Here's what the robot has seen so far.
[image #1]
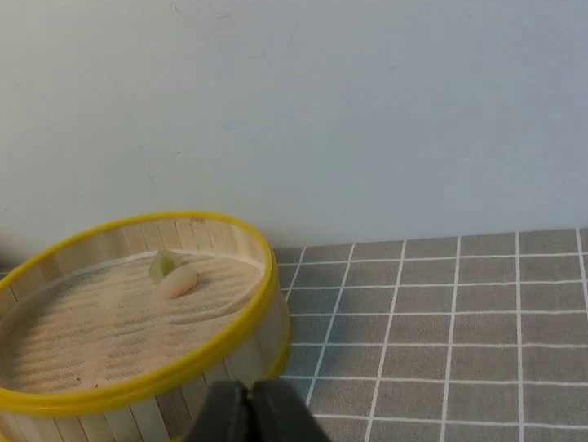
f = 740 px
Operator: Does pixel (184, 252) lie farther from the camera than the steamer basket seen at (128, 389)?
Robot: yep
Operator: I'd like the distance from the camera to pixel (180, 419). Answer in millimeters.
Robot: around 506mm
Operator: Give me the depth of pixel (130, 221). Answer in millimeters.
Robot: around 701mm
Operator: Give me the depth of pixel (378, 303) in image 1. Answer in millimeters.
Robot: around 630mm
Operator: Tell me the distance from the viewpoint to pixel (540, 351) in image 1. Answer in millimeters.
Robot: around 543mm
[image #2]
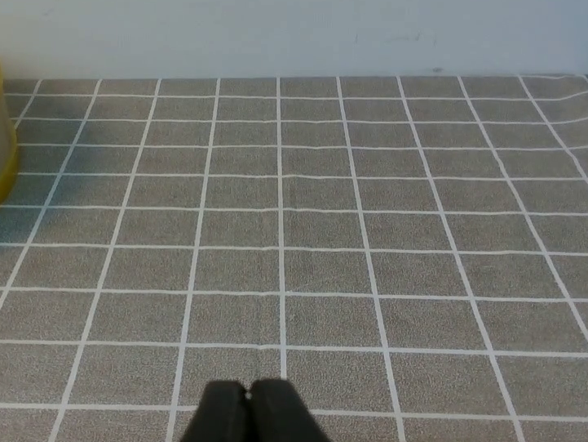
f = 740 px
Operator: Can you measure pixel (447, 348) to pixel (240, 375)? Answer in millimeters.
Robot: around 99mm
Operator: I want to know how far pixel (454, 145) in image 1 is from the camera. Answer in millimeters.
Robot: around 657mm
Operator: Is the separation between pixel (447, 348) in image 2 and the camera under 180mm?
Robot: nope
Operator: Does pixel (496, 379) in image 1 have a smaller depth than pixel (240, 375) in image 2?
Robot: nope
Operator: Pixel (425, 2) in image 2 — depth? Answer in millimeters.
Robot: around 587mm
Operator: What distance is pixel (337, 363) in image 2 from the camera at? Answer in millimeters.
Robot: around 343mm
